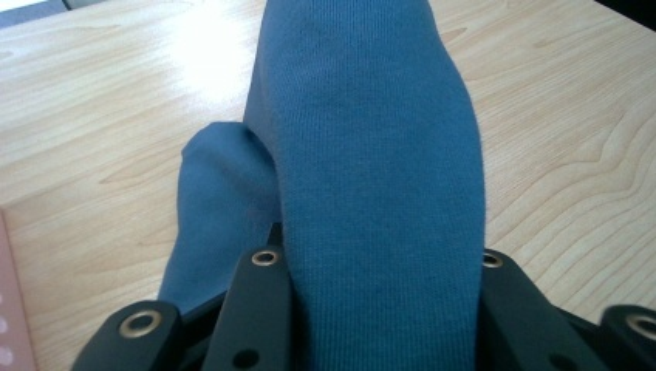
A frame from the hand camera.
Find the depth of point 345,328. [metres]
roughly 0.064 m

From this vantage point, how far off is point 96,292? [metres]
roughly 0.178 m

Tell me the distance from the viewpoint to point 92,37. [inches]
roughly 11.6 in

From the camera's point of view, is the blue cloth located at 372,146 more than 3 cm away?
yep

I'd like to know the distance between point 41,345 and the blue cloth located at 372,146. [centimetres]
roughly 19.7 cm

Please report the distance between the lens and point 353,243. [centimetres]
roughly 6.6 cm

